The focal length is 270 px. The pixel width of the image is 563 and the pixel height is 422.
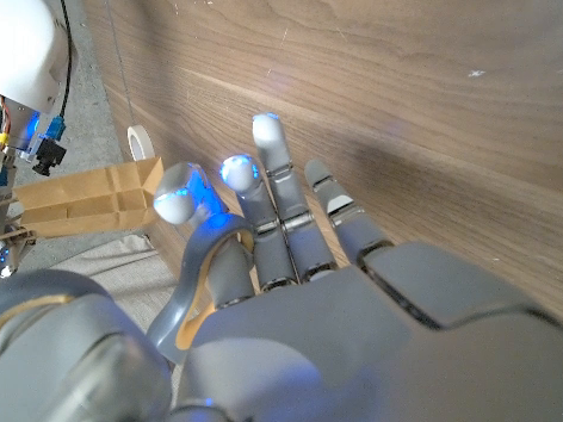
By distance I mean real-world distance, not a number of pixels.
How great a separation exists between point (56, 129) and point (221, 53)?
8.50 inches

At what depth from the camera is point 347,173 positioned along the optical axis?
245 millimetres

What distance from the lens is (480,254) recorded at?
0.643 feet

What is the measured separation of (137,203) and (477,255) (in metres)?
0.31

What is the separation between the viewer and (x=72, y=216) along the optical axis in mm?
274

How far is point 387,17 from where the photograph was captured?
187 millimetres

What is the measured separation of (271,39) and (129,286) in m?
0.85

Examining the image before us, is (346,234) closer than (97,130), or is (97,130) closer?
(346,234)

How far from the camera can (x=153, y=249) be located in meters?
0.94

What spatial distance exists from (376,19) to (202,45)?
229 millimetres

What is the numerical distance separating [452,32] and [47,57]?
34.6 cm

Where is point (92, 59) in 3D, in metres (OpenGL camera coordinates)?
(-0.537, 0.397, -0.690)

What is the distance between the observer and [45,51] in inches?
9.43

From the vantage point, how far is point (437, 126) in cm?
18.8

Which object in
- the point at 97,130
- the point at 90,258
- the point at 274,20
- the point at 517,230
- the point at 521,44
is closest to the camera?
the point at 521,44

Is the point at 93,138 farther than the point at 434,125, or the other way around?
the point at 93,138

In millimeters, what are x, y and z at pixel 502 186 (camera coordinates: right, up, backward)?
(125, 13, -176)

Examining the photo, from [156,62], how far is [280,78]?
0.30m

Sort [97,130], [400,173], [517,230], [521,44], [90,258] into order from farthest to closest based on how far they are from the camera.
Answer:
[90,258]
[97,130]
[400,173]
[517,230]
[521,44]

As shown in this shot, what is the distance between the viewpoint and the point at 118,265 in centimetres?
86.5

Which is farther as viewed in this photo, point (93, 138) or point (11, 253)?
point (93, 138)

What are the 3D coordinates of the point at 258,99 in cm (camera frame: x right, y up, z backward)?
(-2.8, 11.2, -29.3)

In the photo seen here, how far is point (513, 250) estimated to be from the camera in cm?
18.3
